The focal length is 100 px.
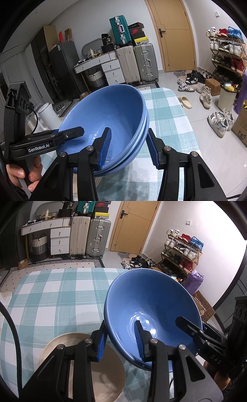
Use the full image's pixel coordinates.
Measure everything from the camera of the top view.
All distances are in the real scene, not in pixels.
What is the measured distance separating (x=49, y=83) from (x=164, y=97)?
345.1cm

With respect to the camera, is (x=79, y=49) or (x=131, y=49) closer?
(x=131, y=49)

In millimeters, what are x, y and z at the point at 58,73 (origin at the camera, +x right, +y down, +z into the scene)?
(-1951, -916, 1982)

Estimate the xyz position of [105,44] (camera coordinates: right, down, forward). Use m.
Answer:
(-0.477, -1.303, 1.639)

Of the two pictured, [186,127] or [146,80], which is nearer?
[186,127]

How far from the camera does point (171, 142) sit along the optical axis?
0.960 ft

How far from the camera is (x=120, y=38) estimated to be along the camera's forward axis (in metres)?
1.54

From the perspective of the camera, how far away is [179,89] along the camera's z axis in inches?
55.94

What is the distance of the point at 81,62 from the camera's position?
1.96 meters

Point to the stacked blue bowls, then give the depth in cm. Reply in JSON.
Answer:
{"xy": [108, 117], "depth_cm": 19.6}

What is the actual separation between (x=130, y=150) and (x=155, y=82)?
79.32 inches

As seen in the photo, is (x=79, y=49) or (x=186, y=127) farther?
(x=79, y=49)

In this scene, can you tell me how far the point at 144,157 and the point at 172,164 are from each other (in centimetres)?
25.7

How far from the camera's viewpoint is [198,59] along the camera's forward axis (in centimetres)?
190.3

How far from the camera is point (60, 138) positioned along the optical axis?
4.67 inches

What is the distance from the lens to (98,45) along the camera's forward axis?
1.96 meters

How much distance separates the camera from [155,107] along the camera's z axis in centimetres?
47.3

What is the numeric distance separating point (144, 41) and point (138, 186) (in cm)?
214.9
